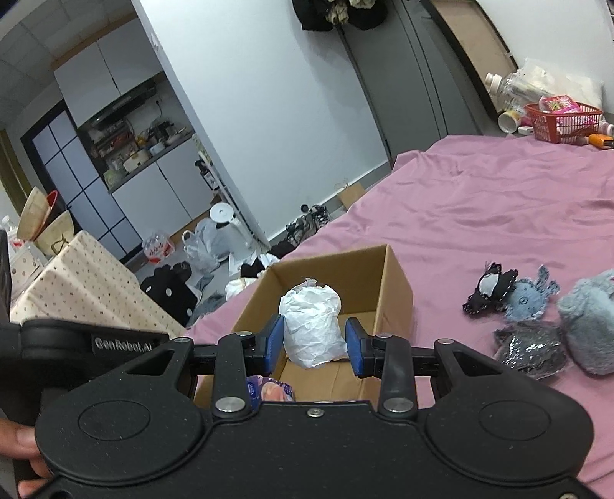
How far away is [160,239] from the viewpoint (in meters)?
2.089

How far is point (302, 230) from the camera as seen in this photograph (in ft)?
4.493

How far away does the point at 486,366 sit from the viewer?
0.069 m

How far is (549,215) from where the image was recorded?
11.32 inches

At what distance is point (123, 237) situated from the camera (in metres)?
2.372

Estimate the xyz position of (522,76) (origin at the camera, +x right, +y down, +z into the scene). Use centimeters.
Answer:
(64.7, -55.3, 58.6)

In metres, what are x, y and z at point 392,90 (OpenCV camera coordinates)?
(0.402, -0.840, 1.274)

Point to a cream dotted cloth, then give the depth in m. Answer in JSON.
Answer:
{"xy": [85, 284], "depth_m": 0.500}

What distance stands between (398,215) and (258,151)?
1007 millimetres

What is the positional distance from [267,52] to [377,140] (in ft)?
2.662

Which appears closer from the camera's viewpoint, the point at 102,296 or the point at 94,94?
the point at 102,296

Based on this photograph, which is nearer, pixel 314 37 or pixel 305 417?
pixel 305 417

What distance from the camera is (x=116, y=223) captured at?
2.299 meters

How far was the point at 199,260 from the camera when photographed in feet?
4.938

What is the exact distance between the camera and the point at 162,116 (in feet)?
7.270

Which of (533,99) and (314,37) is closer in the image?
(533,99)

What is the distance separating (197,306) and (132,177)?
4.545 feet

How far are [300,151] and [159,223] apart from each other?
151.3 cm
